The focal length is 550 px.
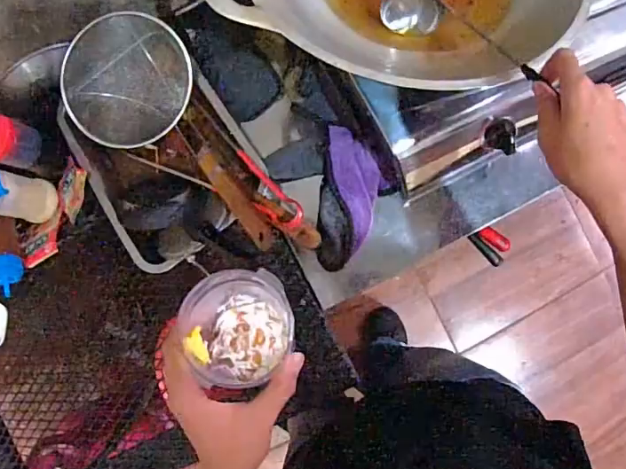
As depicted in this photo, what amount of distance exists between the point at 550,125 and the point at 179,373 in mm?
352

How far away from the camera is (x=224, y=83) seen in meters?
0.78

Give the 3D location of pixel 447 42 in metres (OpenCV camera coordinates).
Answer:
(0.147, -0.219, 0.577)

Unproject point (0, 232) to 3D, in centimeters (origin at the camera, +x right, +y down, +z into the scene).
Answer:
(-45.6, -0.9, 70.3)

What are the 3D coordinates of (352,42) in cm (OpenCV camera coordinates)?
(4.1, -21.3, 57.6)

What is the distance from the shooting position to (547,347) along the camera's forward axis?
1.46m

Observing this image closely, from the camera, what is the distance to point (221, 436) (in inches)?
16.25

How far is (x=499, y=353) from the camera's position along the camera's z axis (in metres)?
1.49

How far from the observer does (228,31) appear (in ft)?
2.48

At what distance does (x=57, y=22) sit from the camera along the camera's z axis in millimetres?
672

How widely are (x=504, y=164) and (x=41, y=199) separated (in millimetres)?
686

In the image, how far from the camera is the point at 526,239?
144.6 cm

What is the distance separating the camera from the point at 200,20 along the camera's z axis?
759 millimetres

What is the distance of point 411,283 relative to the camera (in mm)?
1514
